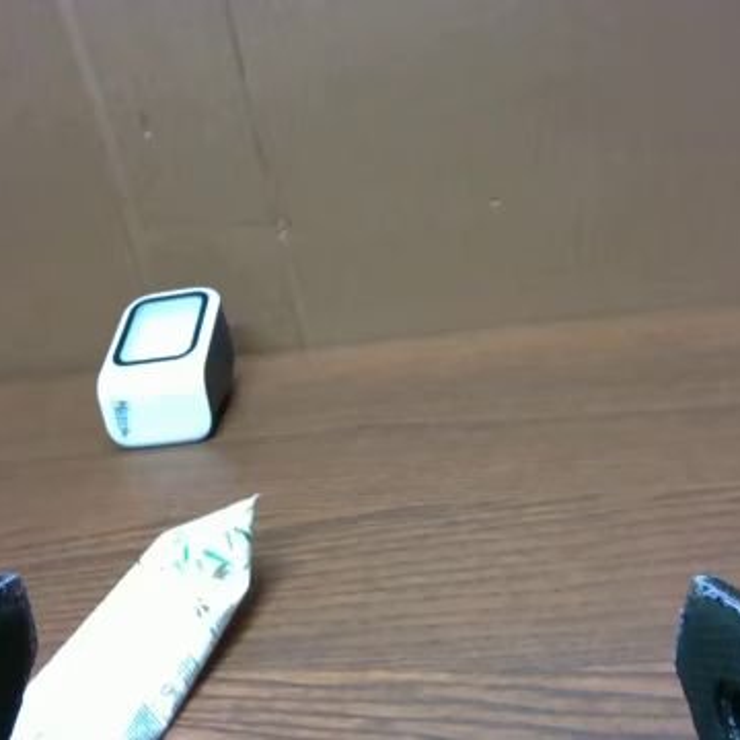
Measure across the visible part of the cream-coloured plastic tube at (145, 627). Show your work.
True size ≈ 5.5 cm
Opposite edges: (107, 594), (197, 672)
Size in the image = √((197 - 107)² + (672 - 594)²) = 119 px
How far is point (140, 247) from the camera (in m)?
0.640
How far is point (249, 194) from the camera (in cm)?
60.0
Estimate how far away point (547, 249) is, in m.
0.579
